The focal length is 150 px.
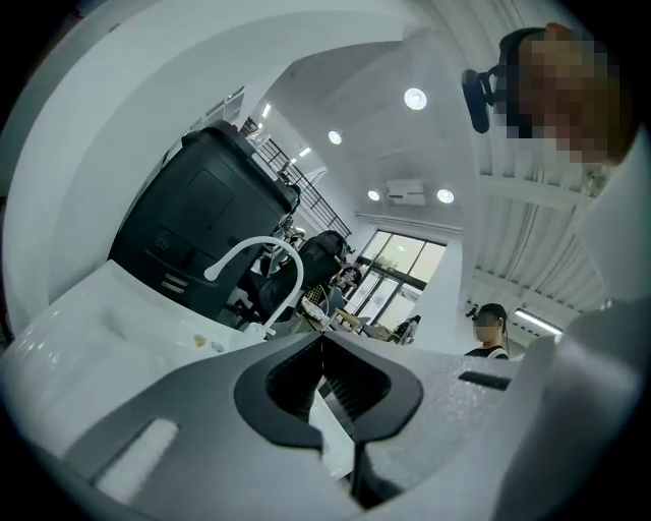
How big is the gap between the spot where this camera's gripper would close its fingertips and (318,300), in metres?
1.94

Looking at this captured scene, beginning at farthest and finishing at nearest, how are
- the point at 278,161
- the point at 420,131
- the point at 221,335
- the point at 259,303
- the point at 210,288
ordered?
1. the point at 278,161
2. the point at 420,131
3. the point at 259,303
4. the point at 210,288
5. the point at 221,335

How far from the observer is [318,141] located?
510.4cm

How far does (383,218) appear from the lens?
6.39 m

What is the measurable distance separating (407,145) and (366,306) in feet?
18.52

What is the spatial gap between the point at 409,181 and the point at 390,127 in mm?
1863

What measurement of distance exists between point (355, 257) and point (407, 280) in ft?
8.89

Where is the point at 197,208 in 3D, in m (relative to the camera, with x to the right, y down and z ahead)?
(-0.466, -0.183, 0.454)

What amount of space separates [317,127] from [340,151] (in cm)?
121.5

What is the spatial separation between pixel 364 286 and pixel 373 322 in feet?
5.08

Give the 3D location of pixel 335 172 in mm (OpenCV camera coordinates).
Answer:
(439, -3651, 6036)

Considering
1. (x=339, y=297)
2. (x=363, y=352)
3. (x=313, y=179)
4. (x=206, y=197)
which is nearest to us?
(x=363, y=352)

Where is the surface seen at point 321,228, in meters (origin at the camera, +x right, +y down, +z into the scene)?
(-0.134, -1.354, 6.932)

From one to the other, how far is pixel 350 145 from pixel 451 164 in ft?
10.99

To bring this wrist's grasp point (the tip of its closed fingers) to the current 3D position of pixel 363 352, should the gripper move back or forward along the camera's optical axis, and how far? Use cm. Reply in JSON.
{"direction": "back", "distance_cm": 3.4}

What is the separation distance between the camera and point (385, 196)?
5.89 metres

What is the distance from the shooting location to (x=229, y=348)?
1.234 feet

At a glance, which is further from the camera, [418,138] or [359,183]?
[359,183]

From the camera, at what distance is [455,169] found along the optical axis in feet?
10.15

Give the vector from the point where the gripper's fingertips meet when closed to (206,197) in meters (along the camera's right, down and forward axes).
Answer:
(-0.443, -0.275, 0.354)

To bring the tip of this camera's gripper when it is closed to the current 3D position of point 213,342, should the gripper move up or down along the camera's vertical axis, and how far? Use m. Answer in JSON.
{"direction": "down", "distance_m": 0.189}

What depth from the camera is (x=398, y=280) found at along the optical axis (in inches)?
214.47

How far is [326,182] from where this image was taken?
622.5 cm

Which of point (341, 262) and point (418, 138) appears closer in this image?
point (341, 262)

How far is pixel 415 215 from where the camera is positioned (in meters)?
5.27

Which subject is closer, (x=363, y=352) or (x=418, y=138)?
(x=363, y=352)

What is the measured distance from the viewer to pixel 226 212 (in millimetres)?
531
